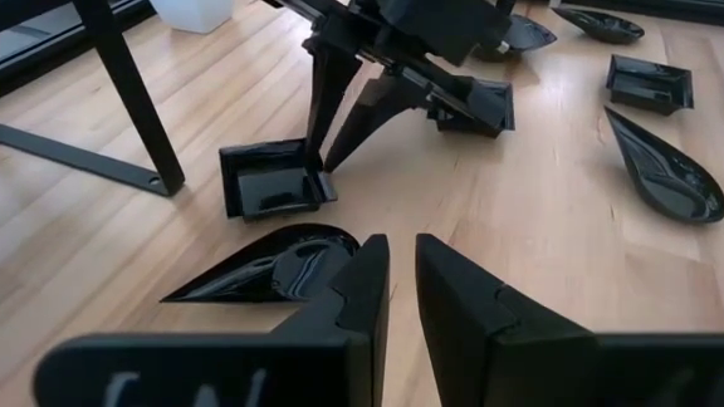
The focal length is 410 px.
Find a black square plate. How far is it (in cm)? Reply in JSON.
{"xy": [275, 179], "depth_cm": 25.6}
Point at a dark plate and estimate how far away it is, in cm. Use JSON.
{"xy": [649, 86], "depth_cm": 33.5}
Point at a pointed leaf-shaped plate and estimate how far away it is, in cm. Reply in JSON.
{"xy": [678, 187], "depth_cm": 24.9}
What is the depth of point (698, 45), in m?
0.41
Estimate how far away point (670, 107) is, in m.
0.31
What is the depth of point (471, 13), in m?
0.19
